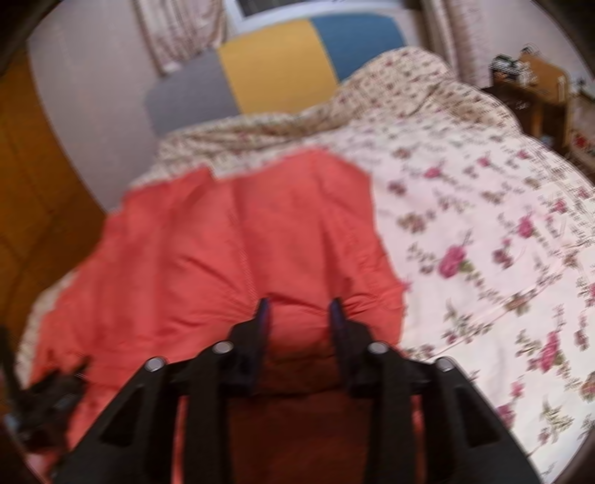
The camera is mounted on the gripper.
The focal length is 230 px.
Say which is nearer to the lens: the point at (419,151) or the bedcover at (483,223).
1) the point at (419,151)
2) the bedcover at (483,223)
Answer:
2)
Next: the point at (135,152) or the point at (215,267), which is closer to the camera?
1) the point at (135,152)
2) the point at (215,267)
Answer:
2)
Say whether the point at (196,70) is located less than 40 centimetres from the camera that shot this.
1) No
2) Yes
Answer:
1)
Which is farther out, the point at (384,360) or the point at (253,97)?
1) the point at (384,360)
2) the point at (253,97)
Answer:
2)
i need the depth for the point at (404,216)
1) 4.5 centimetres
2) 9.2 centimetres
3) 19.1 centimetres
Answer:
3)
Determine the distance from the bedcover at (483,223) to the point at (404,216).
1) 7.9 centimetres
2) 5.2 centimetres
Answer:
1)
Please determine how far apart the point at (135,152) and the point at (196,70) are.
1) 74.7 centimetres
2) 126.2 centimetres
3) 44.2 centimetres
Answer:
1)
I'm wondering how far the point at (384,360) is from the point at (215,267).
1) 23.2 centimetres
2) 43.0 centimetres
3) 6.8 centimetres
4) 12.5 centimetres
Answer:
4)
